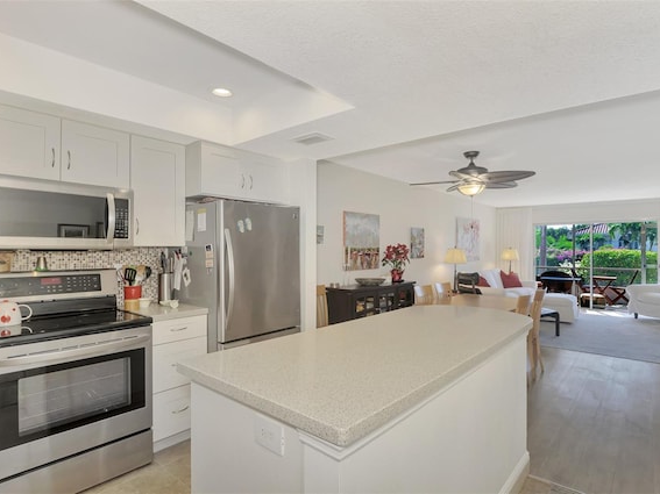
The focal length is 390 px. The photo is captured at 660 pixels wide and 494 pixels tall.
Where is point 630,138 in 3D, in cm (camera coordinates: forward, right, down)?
(352, 277, -100)

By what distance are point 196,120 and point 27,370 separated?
1.83 m

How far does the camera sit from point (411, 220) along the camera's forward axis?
19.4 ft

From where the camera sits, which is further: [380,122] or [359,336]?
[380,122]

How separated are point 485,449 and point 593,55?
178cm

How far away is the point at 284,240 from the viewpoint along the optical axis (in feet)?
10.9

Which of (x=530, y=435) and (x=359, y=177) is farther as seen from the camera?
(x=359, y=177)

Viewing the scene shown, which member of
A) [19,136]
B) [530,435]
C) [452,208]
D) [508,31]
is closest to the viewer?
[508,31]

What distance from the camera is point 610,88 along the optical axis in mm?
1928

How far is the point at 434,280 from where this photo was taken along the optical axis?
6.43 metres

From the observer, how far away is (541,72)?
180cm

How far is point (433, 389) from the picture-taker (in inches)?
49.6

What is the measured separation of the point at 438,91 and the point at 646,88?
3.36 feet

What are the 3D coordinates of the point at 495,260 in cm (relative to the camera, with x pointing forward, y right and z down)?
(921, 394, 33)

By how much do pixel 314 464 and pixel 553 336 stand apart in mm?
5856

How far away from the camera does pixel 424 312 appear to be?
2497mm

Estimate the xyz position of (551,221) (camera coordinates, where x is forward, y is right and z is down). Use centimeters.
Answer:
(861, 495, -57)

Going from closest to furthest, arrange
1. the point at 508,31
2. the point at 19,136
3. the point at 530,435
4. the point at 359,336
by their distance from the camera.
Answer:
the point at 508,31 < the point at 359,336 < the point at 19,136 < the point at 530,435

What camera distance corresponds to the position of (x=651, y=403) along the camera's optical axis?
329 cm

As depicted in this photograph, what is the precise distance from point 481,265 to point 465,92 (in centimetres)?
696

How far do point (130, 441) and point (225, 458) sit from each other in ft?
4.88

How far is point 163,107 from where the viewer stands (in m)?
2.70

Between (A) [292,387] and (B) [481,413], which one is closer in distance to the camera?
(A) [292,387]
